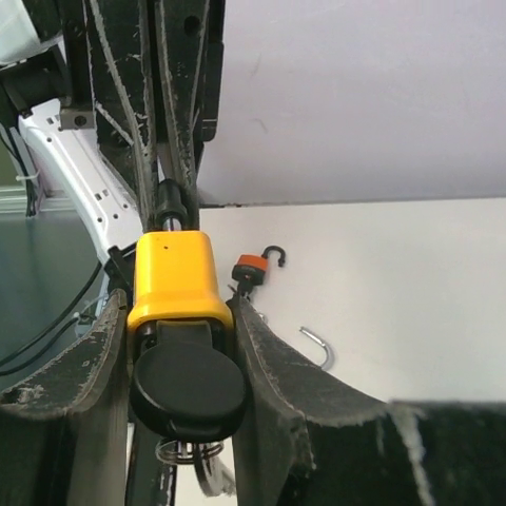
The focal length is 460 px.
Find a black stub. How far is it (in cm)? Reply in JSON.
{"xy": [190, 389], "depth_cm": 8.8}
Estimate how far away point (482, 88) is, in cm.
67.8
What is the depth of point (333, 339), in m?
0.578
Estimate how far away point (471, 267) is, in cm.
64.1
